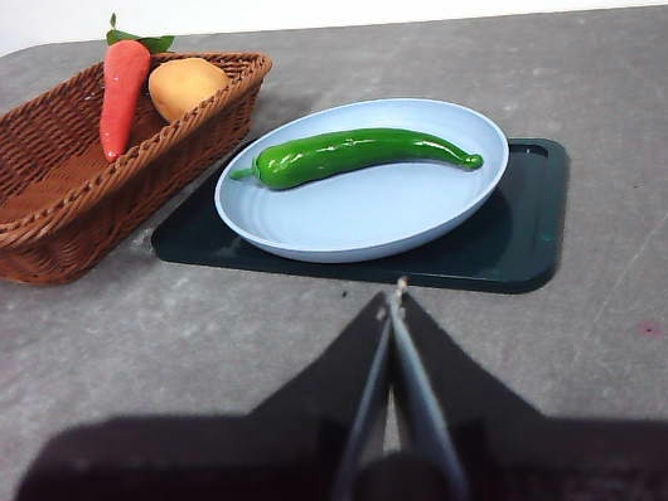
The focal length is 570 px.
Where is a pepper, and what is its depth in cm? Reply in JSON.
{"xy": [358, 152], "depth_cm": 41.3}
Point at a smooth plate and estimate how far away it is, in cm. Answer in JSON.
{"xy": [358, 228], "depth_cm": 36.5}
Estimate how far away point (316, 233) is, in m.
0.367
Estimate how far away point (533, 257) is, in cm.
31.9
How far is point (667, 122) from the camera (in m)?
0.429
